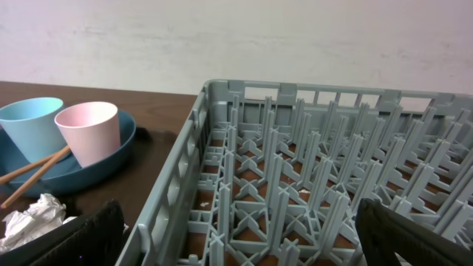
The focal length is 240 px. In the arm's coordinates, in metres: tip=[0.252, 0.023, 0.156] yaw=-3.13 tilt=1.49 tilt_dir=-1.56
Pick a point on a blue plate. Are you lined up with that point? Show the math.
Blue plate: pixel (68, 178)
Spot straight below the gripper: below the image
Error right in the image ≈ -0.197 m
Error up in the image ≈ 0.153 m
Image right, in the arm's axes = (cos(yaw), sin(yaw)) = (cos(-3.13), sin(-3.13)) = (-1.000, -0.012)
Image up, in the arm's axes = (-sin(yaw), cos(yaw)) = (0.012, -1.000)
Move = error right × image right + error up × image up = -0.197 × (-1.000, -0.012) + 0.153 × (0.012, -1.000) = (0.199, -0.151) m
Goal = tip + move = (0.252, 0.023) + (0.199, -0.151) = (0.451, -0.128) m
Distance to move = √(0.199² + (-0.151)²) = 0.250 m
Lined up (within 0.02 m)? 0.250 ≥ 0.02, so no
